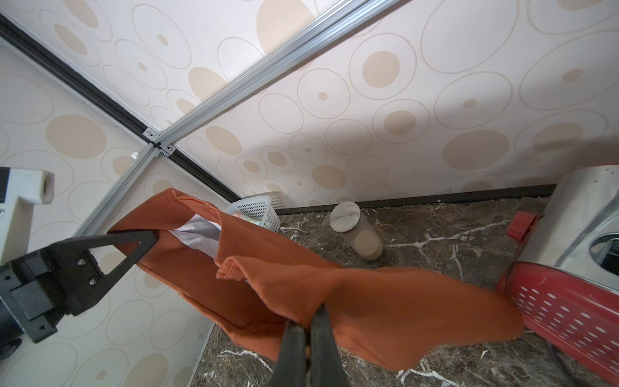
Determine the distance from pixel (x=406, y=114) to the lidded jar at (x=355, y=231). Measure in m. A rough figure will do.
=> It comes to 0.23 meters.
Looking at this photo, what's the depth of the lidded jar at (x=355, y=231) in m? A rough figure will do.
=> 0.44 meters or so.
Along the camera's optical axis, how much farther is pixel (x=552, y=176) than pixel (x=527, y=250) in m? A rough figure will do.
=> Around 0.16 meters, I think.
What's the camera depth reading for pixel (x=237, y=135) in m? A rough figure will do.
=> Maybe 0.59 meters.
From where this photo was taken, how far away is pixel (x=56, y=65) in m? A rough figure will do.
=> Roughly 0.52 meters from the viewpoint.
